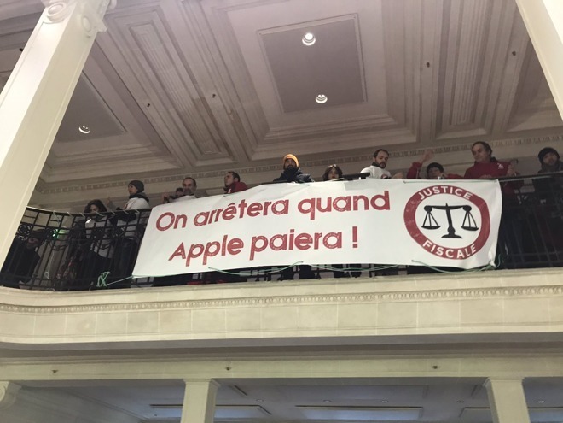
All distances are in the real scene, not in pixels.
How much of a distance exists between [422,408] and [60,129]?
7.91 meters

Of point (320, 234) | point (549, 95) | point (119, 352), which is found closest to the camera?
point (320, 234)

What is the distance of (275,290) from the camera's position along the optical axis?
467 cm

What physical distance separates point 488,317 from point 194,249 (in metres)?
3.02

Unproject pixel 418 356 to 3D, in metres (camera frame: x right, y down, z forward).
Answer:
(1.47, 1.56, 4.90)

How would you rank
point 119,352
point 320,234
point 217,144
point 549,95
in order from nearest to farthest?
point 320,234, point 119,352, point 549,95, point 217,144

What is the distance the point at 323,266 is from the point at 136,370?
9.31ft

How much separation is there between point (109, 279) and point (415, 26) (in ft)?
16.8

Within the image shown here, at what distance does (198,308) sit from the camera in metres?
4.84

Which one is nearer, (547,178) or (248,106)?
(547,178)

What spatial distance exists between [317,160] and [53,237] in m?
4.58

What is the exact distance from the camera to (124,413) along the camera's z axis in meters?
8.81

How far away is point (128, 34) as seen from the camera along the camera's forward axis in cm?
625

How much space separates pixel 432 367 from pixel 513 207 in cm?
190

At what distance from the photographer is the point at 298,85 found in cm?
714

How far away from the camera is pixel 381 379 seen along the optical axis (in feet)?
16.5

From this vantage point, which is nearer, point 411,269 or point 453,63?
point 411,269

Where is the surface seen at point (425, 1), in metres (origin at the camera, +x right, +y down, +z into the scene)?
(1.79, -2.61, 5.65)

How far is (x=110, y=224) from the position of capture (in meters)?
6.20

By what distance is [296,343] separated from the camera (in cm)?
461

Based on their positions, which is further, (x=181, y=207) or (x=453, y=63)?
(x=453, y=63)

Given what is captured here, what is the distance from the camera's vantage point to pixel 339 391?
6.61 m

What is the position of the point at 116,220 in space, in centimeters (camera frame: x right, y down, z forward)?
(-218, 12, 601)
